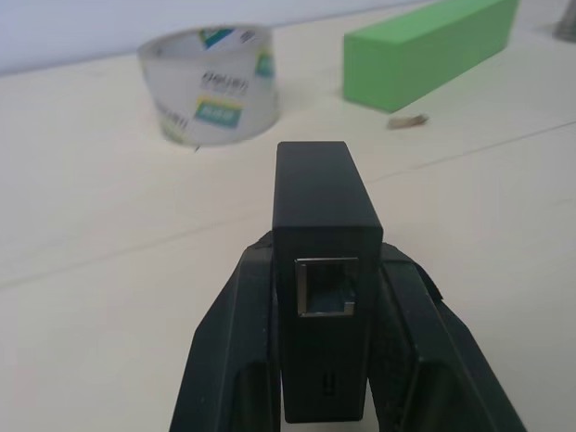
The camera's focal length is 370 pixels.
I want the one farther from the camera, pixel (x=252, y=113) or pixel (x=367, y=215).
pixel (x=252, y=113)

What's the z-distance of the box at (x=322, y=233) from the camera, in millimeters? Roughly is fine.
67mm

Which has the larger distance to the camera, pixel (x=301, y=351) or pixel (x=290, y=153)?
pixel (x=290, y=153)

i need the depth for pixel (x=272, y=273)
In millimeters, please. Roughly is fine.
75mm

